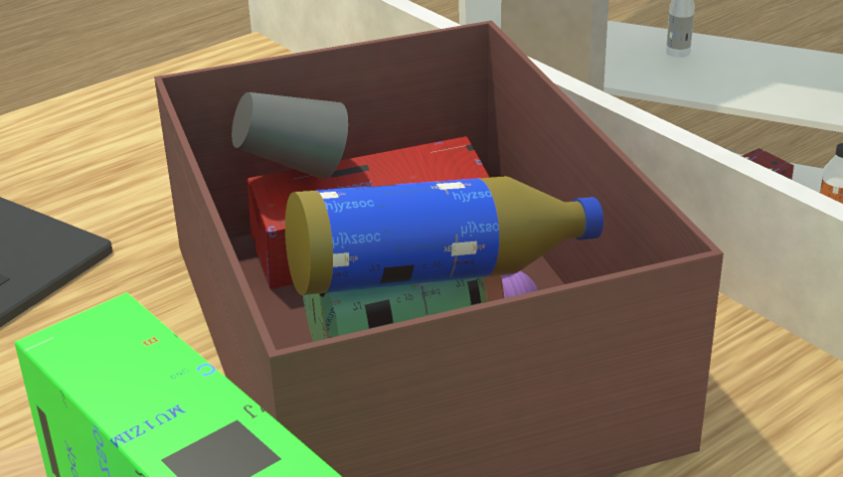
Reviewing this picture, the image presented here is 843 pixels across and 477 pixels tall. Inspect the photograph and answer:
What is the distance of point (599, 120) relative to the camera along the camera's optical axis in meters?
1.144

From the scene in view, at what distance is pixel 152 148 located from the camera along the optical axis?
133.8cm

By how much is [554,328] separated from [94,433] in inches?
14.00

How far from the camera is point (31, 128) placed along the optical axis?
1.381 meters

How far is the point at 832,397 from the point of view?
986mm

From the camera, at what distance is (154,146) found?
52.81 inches

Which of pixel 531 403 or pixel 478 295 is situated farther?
pixel 478 295

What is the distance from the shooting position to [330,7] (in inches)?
56.10

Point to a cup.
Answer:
(292, 131)

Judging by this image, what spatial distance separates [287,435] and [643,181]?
457mm

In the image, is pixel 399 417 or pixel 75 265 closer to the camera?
pixel 399 417

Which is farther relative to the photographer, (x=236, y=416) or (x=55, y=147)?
(x=55, y=147)

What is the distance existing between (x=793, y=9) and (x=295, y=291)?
2.298 m

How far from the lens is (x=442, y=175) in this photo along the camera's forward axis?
1.123 meters

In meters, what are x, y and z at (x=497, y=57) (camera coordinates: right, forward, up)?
(0.067, 1.152, 0.159)

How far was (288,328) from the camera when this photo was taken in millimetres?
1066

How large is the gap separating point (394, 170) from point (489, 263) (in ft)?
0.823

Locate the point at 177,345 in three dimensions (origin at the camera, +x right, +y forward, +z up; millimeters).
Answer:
(-110, 589, -48)
